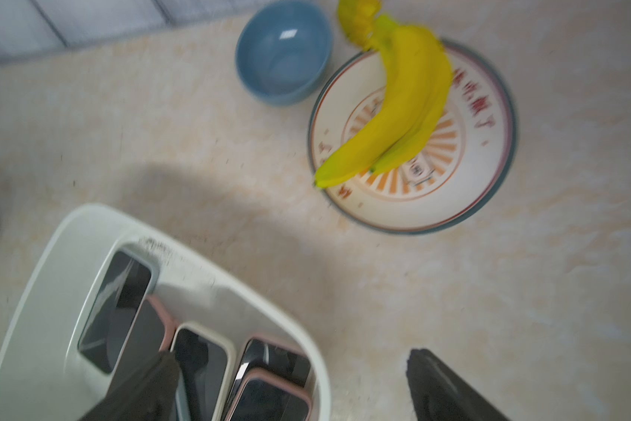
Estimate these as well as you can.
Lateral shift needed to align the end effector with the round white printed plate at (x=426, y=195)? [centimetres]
Right by 13.5 cm.
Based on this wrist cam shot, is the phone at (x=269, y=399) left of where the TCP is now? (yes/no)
Yes.
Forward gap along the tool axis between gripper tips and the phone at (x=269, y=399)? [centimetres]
8.1 cm.
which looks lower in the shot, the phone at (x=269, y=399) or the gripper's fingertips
The phone at (x=269, y=399).
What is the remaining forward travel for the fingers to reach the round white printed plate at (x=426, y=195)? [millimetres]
176 mm.
